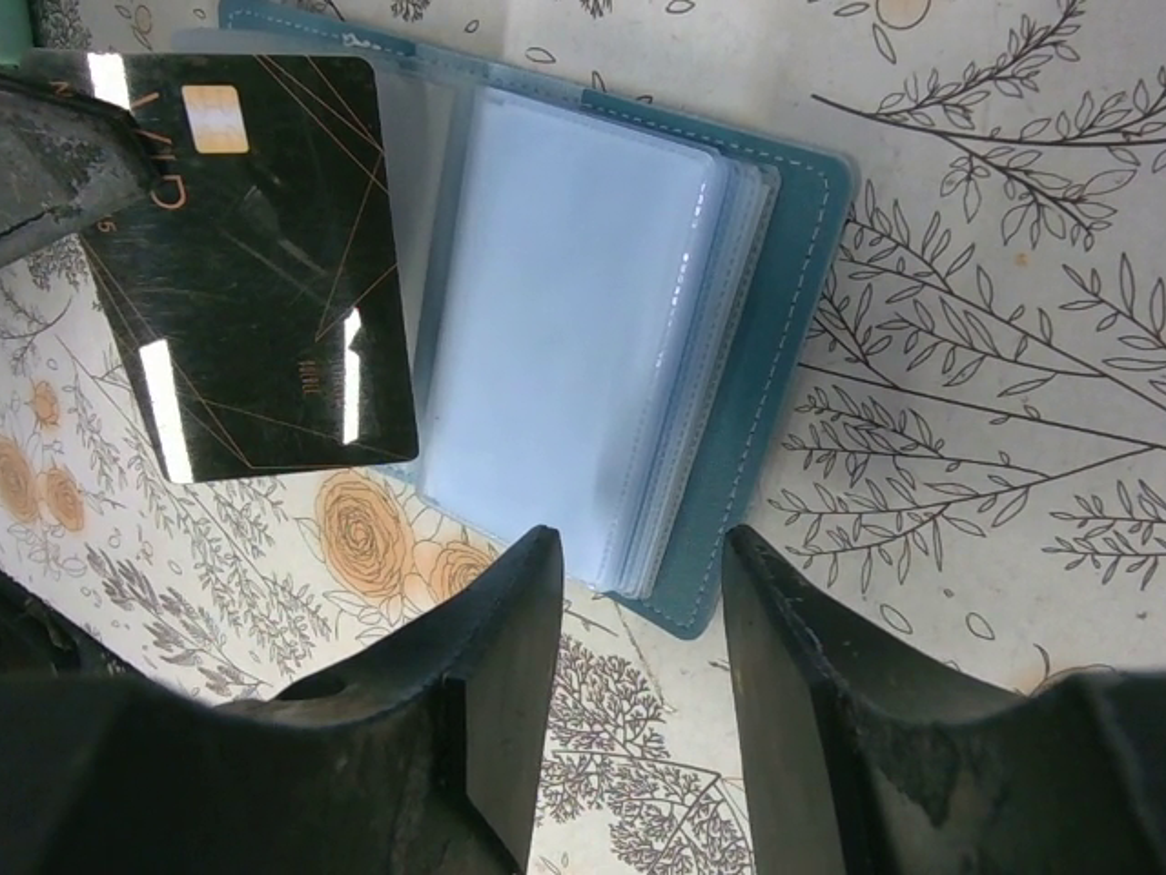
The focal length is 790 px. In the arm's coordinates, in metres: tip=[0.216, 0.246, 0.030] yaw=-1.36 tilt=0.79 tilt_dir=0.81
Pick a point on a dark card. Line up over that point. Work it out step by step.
Dark card: pixel (243, 265)
Spot straight below the gripper: (684, 515)
Gap right in the picture ≈ -0.069 m
Gap up in the picture ≈ 0.053 m
Picture right, in the arm's axes = (cos(yaw), sin(yaw)) = (cos(-1.36), sin(-1.36)) = (0.209, -0.978)
Picture up, in the arm's axes = (-sin(yaw), cos(yaw)) = (0.978, 0.209)
Move = gap right × picture right + gap up × picture up = -0.069 × (0.209, -0.978) + 0.053 × (0.978, 0.209) = (0.037, 0.079) m
Target = tip + move = (0.216, 0.246) + (0.037, 0.079) = (0.253, 0.325) m
Distance to move = √(0.037² + 0.079²) = 0.087 m
Already lined up (within 0.02 m)? 0.087 ≥ 0.02, so no
